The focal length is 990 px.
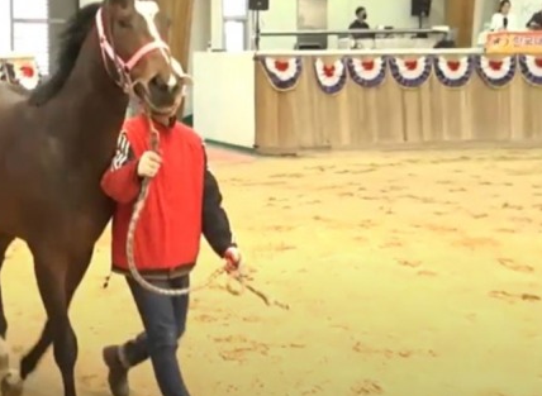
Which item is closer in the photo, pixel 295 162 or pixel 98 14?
pixel 98 14

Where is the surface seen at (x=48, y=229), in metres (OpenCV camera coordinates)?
(-0.66, 0.09, 2.92)

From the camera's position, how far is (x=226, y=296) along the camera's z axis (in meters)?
4.79

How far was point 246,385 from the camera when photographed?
351cm

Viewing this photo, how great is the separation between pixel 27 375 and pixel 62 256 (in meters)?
0.72

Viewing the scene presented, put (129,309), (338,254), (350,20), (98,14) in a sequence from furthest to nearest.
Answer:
(350,20), (338,254), (129,309), (98,14)

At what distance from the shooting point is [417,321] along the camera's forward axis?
4.33 metres

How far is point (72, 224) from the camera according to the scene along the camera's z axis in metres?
2.90

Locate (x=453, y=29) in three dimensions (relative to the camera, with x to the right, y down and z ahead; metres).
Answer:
(2.94, -2.71, 15.91)

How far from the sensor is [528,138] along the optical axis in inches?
474

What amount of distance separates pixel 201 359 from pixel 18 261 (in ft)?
7.02

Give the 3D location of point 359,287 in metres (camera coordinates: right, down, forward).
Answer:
(0.44, 0.45, 4.95)

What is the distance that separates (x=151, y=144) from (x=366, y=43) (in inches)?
476

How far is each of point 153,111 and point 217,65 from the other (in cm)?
968

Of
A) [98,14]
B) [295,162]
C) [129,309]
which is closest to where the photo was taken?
[98,14]

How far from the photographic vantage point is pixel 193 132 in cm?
298

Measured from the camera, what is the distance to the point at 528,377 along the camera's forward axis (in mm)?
3626

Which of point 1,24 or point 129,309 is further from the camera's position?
point 1,24

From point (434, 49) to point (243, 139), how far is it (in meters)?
2.58

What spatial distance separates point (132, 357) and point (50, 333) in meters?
0.29

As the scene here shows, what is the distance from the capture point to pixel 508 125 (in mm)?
11980

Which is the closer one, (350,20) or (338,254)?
(338,254)

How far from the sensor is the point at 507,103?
1196 cm
